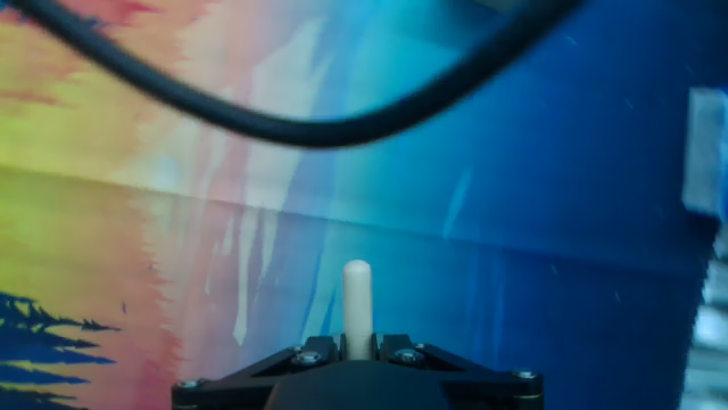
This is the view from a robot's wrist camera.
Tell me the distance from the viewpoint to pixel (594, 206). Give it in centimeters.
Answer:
It's roughly 43.4 cm from the lens.
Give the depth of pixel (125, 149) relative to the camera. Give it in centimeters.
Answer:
36.8 cm.
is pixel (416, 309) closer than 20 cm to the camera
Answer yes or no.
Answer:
No
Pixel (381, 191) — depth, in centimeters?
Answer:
Estimated at 40.2 cm.
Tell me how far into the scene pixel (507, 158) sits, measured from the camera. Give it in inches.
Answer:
Depth: 16.4 in.
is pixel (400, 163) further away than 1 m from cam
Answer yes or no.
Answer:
No
